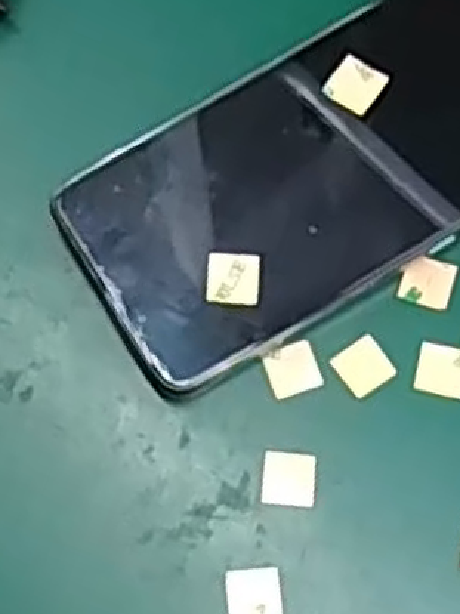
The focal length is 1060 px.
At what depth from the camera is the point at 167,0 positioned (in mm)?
378

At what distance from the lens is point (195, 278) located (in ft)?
1.070

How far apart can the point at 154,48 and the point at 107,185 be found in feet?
0.211

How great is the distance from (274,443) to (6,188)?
0.119m

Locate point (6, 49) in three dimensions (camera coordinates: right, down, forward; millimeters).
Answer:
(-74, -84, 365)

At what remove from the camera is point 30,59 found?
1.198 feet

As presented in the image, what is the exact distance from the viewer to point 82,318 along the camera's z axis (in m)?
0.334

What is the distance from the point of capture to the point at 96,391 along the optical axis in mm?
326

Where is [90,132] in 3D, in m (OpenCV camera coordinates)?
(-0.046, -0.057, 0.362)

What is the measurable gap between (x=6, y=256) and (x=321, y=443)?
0.116 metres

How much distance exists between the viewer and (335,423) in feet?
1.063

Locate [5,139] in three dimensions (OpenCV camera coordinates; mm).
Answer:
(-73, -54, 354)

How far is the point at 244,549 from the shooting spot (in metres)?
0.311

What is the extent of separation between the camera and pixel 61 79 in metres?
0.365

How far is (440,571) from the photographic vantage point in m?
0.311

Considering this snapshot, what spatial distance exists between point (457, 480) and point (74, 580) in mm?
120
